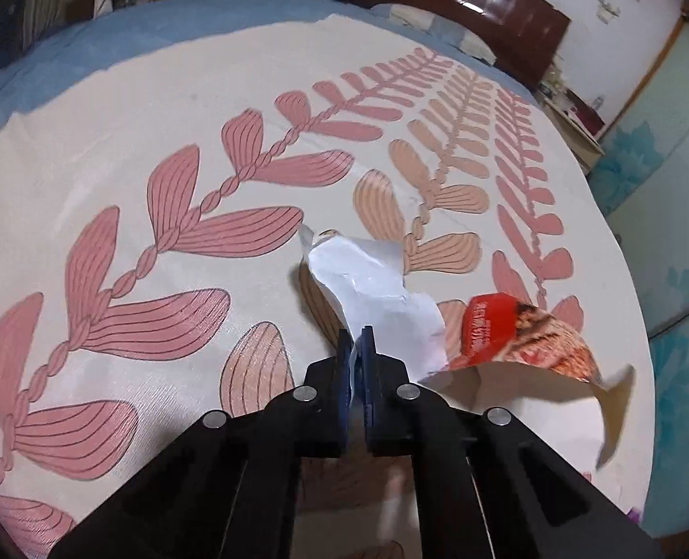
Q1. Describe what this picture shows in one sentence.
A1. A black two-jawed gripper is at a torn piece of white paper, next to a curled piece with a red printed food picture, on a pale bed cover with a pink and tan leaf pattern.

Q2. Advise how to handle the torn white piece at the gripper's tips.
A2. Pinch it gently to avoid tearing.

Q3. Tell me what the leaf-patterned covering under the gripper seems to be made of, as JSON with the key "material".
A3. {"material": "fabric"}

Q4. Depth reading at the surface at [156, 387]?
A4. 0.093 m

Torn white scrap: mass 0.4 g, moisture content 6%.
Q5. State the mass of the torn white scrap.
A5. 0.4 g

Q6. Between the surface at [460, 158] and the point near [377, 287], what's the distance?
A6. 0.225 m

Q7. Check: the point near [377, 287] nearer than 0.29 m to camera?
A7. Yes

